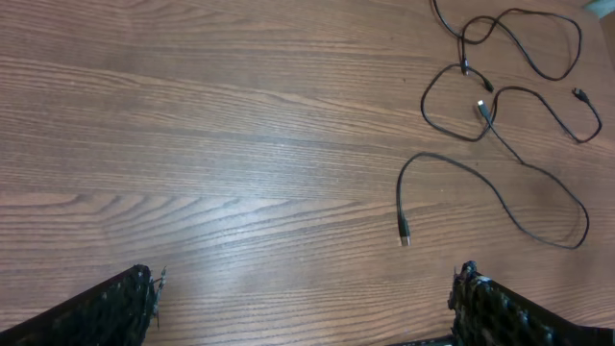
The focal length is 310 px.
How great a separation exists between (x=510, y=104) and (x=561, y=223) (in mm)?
259

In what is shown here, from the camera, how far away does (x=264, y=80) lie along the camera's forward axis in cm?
46.9

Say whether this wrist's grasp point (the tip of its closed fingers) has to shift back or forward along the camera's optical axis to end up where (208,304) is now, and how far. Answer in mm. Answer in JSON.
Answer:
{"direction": "forward", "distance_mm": 282}

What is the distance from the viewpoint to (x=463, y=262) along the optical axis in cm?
51.6

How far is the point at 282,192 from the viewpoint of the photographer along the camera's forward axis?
439mm

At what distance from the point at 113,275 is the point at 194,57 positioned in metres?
0.301

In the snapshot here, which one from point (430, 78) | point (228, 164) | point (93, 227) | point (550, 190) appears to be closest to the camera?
point (93, 227)

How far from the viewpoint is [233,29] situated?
472mm

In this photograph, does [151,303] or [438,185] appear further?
[438,185]

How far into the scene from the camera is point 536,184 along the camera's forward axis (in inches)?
24.24

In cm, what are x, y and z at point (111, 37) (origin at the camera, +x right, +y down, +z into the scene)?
(-26.0, -18.1, 40.9)

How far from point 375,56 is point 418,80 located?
3.71 inches

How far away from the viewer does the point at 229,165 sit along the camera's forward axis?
0.422 meters

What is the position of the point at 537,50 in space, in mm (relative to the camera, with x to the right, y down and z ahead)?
(535, -287, 721)

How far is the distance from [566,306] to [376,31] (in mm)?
615

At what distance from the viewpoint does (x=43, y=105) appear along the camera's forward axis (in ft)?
1.199

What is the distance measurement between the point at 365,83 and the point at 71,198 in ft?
1.471

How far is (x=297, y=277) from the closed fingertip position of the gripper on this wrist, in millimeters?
342

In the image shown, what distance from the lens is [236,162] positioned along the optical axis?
1.401 feet

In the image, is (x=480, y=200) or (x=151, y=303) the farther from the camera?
(x=480, y=200)

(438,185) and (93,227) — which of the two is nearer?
(93,227)

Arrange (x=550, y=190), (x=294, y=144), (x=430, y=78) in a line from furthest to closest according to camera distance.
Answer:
(x=550, y=190)
(x=430, y=78)
(x=294, y=144)

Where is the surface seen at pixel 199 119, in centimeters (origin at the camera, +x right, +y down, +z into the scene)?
(-14.8, -7.3, 42.3)

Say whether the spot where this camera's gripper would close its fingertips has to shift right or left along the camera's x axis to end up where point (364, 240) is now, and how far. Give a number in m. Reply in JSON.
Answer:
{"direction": "right", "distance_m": 0.085}

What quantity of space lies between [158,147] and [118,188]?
68 millimetres

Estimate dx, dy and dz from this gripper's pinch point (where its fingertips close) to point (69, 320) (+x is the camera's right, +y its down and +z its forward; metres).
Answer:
(-0.049, -0.003, -0.031)

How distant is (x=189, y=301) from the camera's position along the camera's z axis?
0.371 metres
